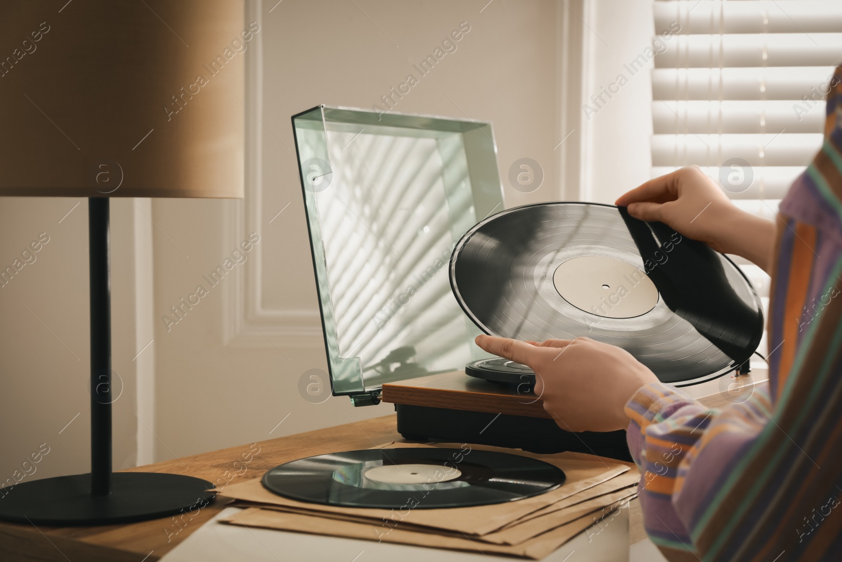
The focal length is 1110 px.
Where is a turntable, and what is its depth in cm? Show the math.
Location: (488, 281)
Endpoints: (306, 210), (737, 368)
Size in pixels = √((737 - 306)² + (368 - 210)²) = 459 px
Physical size ≈ 44.0 cm
Depth = focal length · physical size / size in pixels = 1110 · 44.0 / 459 = 106.4 cm
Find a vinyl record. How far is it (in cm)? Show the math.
Location: (609, 286)
Endpoints: (454, 248), (760, 327)
Size in pixels = √((760 - 454)² + (327 - 248)²) = 316 px
Physical size ≈ 29.0 cm
Depth = focal length · physical size / size in pixels = 1110 · 29.0 / 316 = 101.9 cm
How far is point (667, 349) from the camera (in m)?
0.967
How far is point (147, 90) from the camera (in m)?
0.877
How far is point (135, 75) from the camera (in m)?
0.874
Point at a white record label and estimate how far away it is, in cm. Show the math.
Location: (605, 286)
Endpoints: (553, 274), (657, 299)
Size in pixels = √((657 - 553)² + (299 - 274)²) = 107 px
Physical size ≈ 10.0 cm
Depth = focal length · physical size / size in pixels = 1110 · 10.0 / 107 = 103.7 cm
